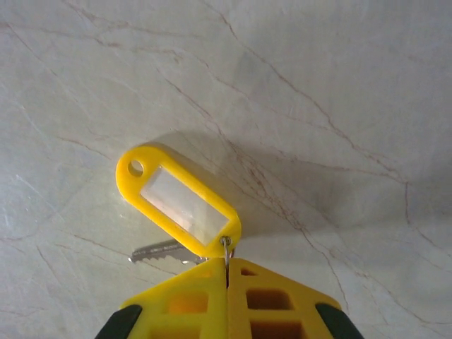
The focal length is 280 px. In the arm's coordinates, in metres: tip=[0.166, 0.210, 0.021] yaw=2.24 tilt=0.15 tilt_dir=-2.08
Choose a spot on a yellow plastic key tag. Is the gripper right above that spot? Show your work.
Yellow plastic key tag: pixel (176, 201)
Where the gripper would land: (228, 255)
Gap right in the picture ≈ -0.018 m
Gap up in the picture ≈ 0.021 m
Picture right, in the arm's axes = (cos(yaw), sin(yaw)) = (cos(2.24), sin(2.24)) = (-0.620, 0.784)
Picture up, in the arm's axes = (-sin(yaw), cos(yaw)) = (-0.784, -0.620)
Move = gap right * picture right + gap up * picture up = -0.018 * (-0.620, 0.784) + 0.021 * (-0.784, -0.620) = (-0.005, -0.027) m
New position = tip + move = (0.166, 0.210) + (-0.005, -0.027) = (0.161, 0.183) m
Distance to move = sqrt((-0.005)^2 + (-0.027)^2) = 0.027 m
Lined up (within 0.02 m)? 0.027 >= 0.02, so no
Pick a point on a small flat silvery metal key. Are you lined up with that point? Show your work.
Small flat silvery metal key: pixel (161, 252)
Where the gripper would land: (228, 255)
Gap right in the picture ≈ -0.026 m
Gap up in the picture ≈ -0.001 m
Picture right, in the arm's axes = (cos(yaw), sin(yaw)) = (cos(2.24), sin(2.24)) = (-0.620, 0.784)
Picture up, in the arm's axes = (-sin(yaw), cos(yaw)) = (-0.784, -0.620)
Move = gap right * picture right + gap up * picture up = -0.026 * (-0.620, 0.784) + (-0.001) * (-0.784, -0.620) = (0.017, -0.020) m
New position = tip + move = (0.166, 0.210) + (0.017, -0.020) = (0.183, 0.190) m
Distance to move = sqrt(0.017^2 + (-0.020)^2) = 0.026 m
Lined up (within 0.02 m)? 0.026 >= 0.02, so no
